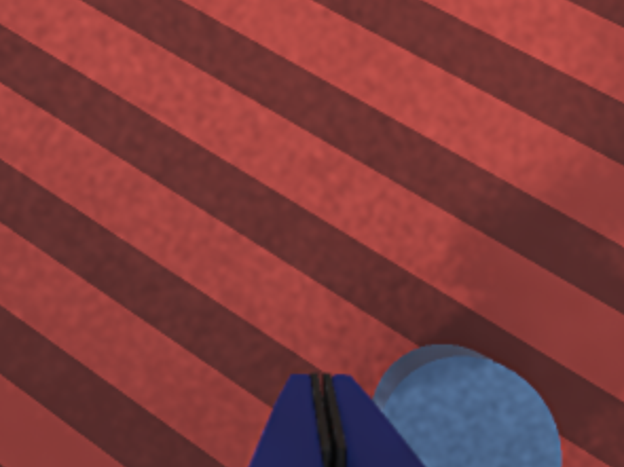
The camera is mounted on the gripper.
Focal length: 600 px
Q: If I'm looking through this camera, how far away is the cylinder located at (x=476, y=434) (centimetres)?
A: Roughly 11.8 centimetres.
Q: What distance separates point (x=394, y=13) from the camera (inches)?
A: Roughly 5.7 inches.
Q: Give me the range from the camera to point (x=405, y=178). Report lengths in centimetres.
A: Roughly 14.3 centimetres.
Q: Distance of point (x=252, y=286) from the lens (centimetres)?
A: Roughly 14.2 centimetres.
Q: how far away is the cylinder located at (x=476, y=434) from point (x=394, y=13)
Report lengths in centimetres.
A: Roughly 9.6 centimetres.
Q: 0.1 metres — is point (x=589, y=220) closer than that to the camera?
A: No.
